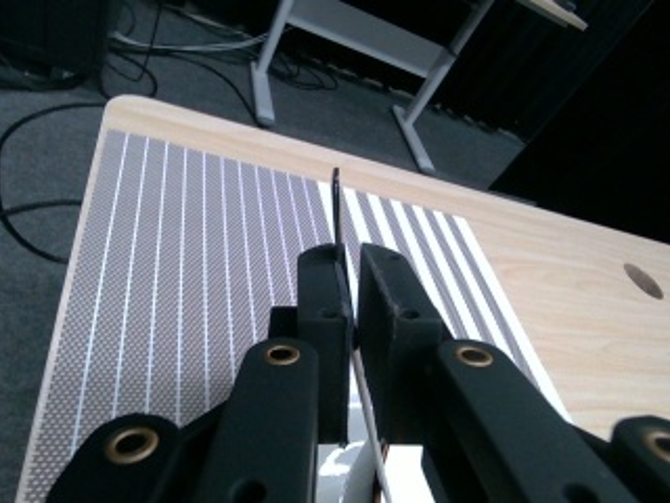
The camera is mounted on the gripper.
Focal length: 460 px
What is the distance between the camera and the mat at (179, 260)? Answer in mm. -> 244
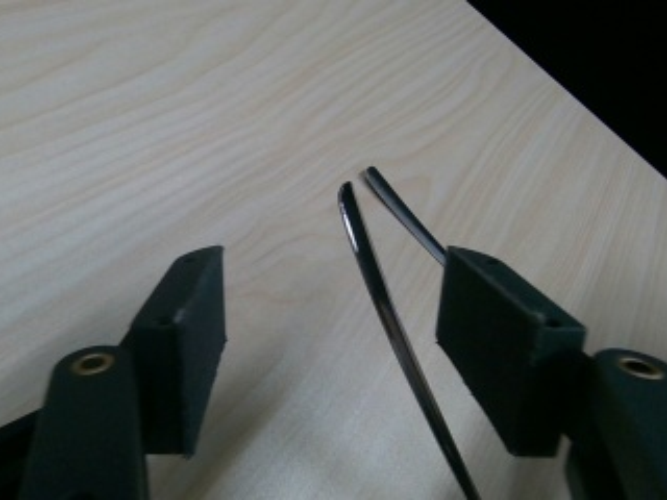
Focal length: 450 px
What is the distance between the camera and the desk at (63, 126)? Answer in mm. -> 155
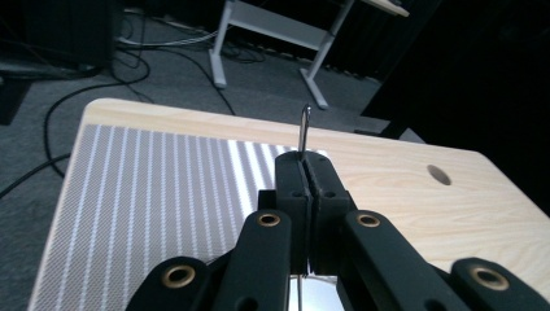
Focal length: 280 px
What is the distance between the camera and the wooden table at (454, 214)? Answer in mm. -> 439
